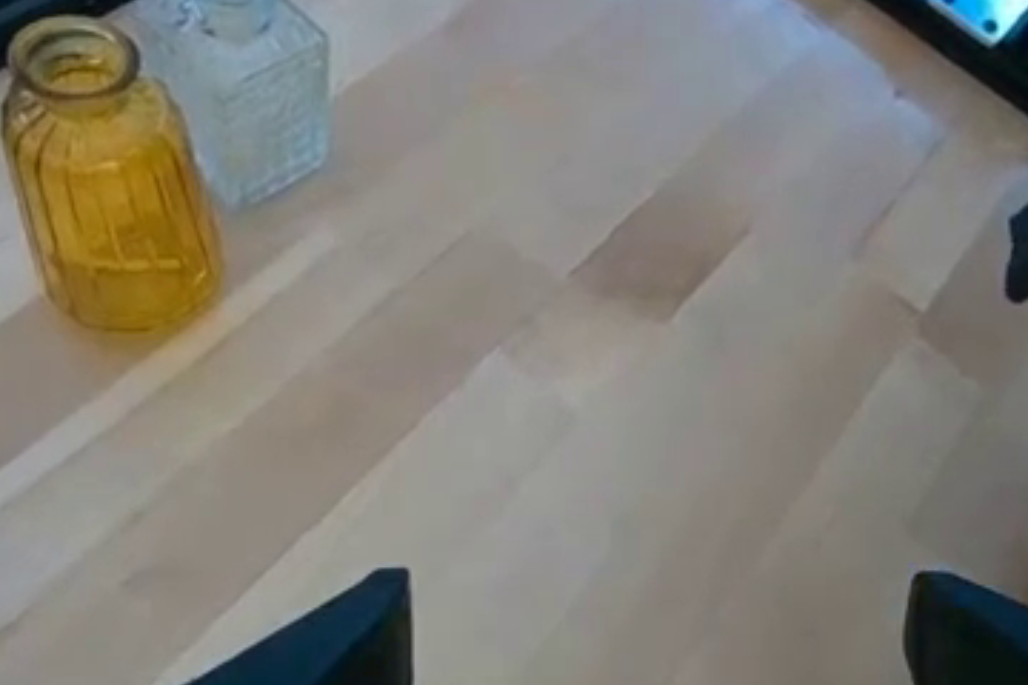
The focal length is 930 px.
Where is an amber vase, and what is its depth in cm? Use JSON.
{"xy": [92, 124], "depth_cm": 28.5}
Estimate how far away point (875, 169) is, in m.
0.507
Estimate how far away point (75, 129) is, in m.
0.284
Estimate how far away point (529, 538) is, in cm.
36.5
